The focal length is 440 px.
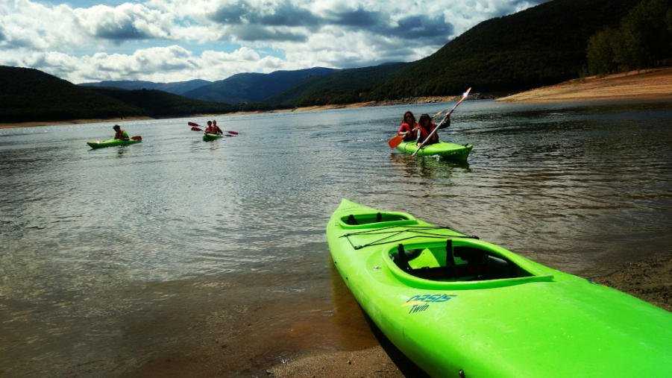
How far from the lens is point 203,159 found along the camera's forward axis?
21.0 m

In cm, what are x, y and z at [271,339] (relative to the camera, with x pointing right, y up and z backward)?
(-64, -149, -434)

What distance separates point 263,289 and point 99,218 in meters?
6.23

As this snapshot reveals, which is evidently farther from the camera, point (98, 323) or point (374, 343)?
point (98, 323)

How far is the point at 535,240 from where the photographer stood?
6512 millimetres

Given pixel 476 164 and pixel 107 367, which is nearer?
pixel 107 367

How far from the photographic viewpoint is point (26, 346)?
451cm

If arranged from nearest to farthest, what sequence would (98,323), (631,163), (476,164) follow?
(98,323)
(631,163)
(476,164)

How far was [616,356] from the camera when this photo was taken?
238 cm

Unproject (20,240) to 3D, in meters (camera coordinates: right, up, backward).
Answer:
(-6.06, -0.99, -8.41)

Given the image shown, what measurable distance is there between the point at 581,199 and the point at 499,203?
152 cm

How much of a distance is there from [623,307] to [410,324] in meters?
1.45

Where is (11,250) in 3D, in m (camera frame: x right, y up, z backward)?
(-5.76, -1.10, -7.78)

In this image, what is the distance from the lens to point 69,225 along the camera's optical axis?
30.7 feet

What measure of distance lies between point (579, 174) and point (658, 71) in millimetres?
51660

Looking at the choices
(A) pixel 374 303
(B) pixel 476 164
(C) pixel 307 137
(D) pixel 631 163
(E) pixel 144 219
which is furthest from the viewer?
(C) pixel 307 137

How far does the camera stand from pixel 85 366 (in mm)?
4102

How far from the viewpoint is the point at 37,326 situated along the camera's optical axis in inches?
193

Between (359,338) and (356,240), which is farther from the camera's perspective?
(356,240)

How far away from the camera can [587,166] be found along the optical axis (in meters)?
11.9

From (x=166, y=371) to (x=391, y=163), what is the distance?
1291cm

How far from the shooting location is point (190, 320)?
16.1 ft

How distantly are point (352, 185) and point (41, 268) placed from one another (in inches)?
292
